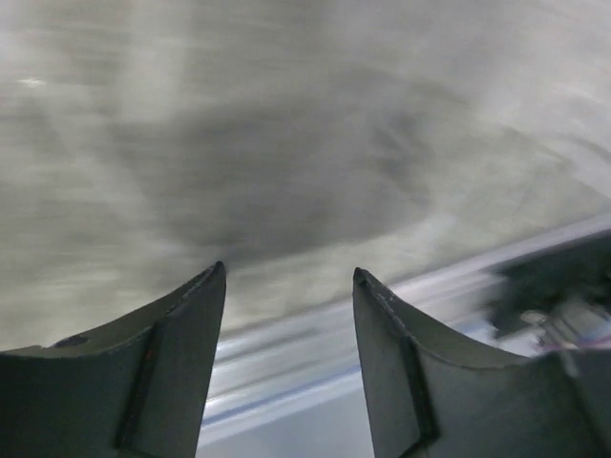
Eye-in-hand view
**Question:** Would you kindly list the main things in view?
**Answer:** Gripper fingers, grey surface, pale strip, dark patch

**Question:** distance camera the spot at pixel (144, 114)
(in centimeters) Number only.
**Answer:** 10.7

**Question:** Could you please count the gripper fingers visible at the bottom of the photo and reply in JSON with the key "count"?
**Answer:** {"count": 2}

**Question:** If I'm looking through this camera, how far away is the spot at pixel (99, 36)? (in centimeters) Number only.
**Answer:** 9.3

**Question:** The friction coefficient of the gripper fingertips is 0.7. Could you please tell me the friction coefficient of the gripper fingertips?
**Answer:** The friction coefficient of the gripper fingertips is 0.7.

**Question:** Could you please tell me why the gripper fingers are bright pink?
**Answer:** They aren't pink; they're dark grey.

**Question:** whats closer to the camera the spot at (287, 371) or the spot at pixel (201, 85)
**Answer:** spot at pixel (201, 85)

